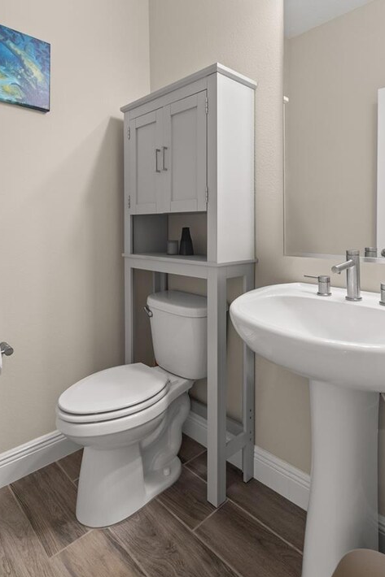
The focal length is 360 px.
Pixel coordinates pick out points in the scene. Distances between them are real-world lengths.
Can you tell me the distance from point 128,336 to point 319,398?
108 cm

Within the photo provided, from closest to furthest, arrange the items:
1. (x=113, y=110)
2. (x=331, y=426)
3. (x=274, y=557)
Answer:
(x=331, y=426) → (x=274, y=557) → (x=113, y=110)

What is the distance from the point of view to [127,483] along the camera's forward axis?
4.76 ft

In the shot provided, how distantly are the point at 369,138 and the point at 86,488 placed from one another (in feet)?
5.22

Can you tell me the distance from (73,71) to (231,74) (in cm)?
81

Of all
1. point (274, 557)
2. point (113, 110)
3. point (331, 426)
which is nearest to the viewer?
point (331, 426)

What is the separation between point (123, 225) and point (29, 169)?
0.54 m

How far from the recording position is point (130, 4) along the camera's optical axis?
1.86m

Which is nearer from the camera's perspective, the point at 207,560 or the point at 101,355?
the point at 207,560

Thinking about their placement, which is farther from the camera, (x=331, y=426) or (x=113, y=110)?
(x=113, y=110)

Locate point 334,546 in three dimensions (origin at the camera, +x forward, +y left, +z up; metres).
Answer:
(1.09, -0.41, -0.73)

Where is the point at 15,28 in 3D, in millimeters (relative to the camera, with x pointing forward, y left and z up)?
(1457, 742, 1098)

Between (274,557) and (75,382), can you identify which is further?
(75,382)

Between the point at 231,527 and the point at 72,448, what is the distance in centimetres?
86

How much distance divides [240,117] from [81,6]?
1.02 metres

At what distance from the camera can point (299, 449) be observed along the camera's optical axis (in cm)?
149

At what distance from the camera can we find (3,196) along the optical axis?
151 cm

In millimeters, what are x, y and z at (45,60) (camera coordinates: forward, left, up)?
(1542, 647, 1011)

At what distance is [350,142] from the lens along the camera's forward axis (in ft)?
3.97

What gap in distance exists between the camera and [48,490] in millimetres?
1601

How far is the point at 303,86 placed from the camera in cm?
131

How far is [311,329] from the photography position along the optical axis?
3.87ft

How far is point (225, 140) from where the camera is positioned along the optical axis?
1360mm
